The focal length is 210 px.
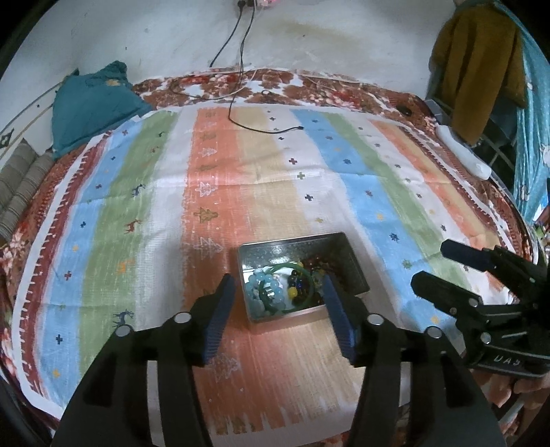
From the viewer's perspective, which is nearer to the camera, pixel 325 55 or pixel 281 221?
pixel 281 221

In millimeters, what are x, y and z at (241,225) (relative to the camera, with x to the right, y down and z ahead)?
(-59, -2, 334)

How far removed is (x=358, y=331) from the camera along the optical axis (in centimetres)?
7.2

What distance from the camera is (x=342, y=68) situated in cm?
85.0

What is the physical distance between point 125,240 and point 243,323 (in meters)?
0.23

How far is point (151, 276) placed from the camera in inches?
9.88

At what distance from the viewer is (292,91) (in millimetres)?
761

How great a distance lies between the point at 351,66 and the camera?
84.0cm

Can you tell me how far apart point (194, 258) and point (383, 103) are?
3.627ft

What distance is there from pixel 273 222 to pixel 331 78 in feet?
3.11

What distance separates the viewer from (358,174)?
45.8 cm

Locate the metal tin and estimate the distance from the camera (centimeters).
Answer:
(351, 261), 25.5 centimeters

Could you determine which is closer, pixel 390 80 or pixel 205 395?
pixel 205 395

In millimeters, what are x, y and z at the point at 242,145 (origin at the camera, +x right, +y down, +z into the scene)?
(-87, -194, 476)

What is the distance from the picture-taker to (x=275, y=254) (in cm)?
27.3

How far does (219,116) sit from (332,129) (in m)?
0.35

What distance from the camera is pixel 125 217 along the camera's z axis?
0.30m
